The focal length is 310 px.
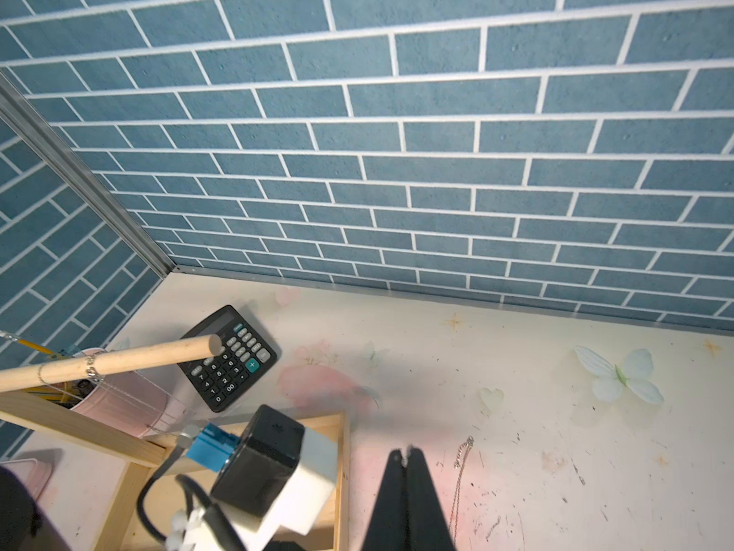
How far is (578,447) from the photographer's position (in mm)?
377

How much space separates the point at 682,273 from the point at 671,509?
0.291 m

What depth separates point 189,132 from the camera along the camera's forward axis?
50.3cm

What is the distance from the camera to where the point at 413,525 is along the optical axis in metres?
0.064

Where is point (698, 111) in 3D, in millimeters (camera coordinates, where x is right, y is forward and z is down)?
(330, 278, -153)

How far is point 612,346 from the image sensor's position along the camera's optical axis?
1.469ft

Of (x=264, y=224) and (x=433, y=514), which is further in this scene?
(x=264, y=224)

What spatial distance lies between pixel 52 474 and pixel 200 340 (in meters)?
0.456

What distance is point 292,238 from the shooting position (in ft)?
1.988

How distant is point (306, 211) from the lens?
1.792 ft

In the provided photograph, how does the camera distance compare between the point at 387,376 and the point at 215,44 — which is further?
the point at 387,376

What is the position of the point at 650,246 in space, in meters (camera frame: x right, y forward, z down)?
(0.393, 0.389, -0.037)

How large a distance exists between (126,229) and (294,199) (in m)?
0.429

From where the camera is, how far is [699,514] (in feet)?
1.015

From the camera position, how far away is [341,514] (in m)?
0.363

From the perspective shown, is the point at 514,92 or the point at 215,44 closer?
the point at 514,92

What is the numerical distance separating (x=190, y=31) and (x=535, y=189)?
0.455 m
